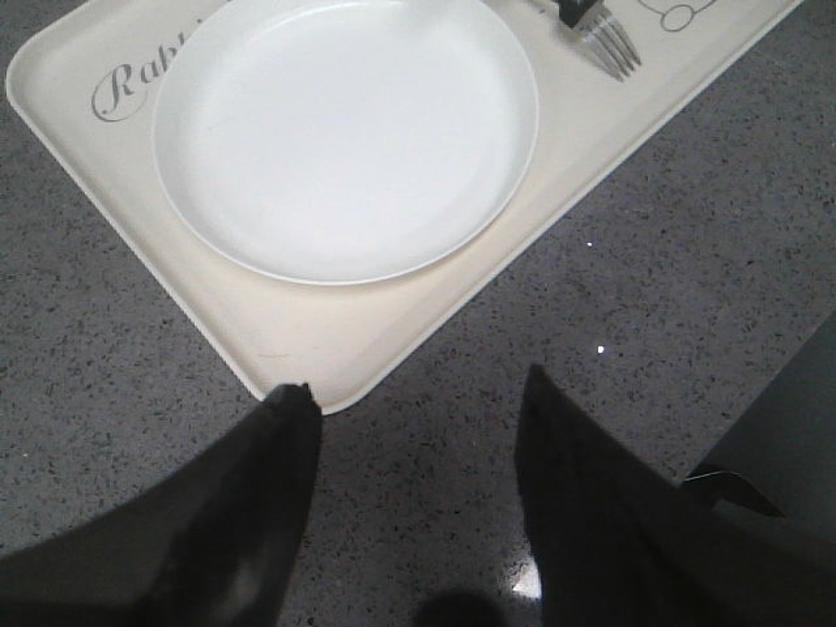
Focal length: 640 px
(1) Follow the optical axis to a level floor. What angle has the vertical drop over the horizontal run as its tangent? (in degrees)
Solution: 69
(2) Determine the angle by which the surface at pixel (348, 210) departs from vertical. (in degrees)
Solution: 90
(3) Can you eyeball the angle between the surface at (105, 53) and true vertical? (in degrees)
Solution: 88
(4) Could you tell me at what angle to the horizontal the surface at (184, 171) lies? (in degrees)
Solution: 51
